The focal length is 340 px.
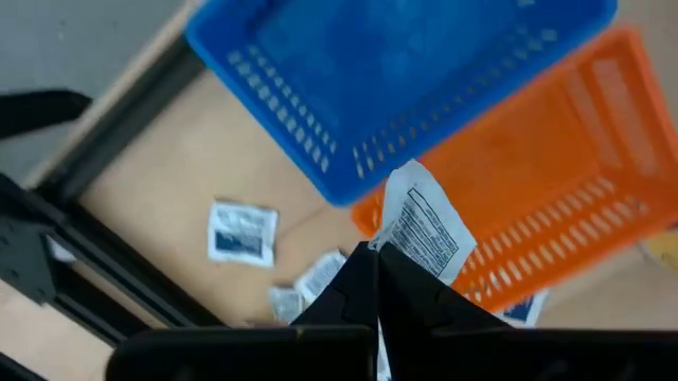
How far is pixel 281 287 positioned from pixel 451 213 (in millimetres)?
193

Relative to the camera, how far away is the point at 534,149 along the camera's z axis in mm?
216

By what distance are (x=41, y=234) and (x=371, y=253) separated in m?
0.24

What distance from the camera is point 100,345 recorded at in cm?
29.0

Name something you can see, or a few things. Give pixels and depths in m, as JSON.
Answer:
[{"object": "orange bin", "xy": [552, 212], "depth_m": 0.225}, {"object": "blue bin", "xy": [402, 74], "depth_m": 0.199}]

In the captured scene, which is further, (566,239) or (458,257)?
(566,239)

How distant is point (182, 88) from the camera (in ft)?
0.66

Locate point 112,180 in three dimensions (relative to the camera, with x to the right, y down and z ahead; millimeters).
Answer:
(-158, -9, 234)

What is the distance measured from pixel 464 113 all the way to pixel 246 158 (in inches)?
5.42

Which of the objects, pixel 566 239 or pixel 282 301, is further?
pixel 282 301

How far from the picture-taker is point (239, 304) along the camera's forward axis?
278 mm

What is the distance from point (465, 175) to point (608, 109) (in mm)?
82

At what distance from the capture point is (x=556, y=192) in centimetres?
22.7

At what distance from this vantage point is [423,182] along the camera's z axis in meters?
0.10

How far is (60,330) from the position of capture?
0.934 feet

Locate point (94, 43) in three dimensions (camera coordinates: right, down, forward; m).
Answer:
(-0.658, -0.400, 0.904)

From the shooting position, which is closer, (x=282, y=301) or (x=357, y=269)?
(x=357, y=269)

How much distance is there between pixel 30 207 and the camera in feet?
0.70
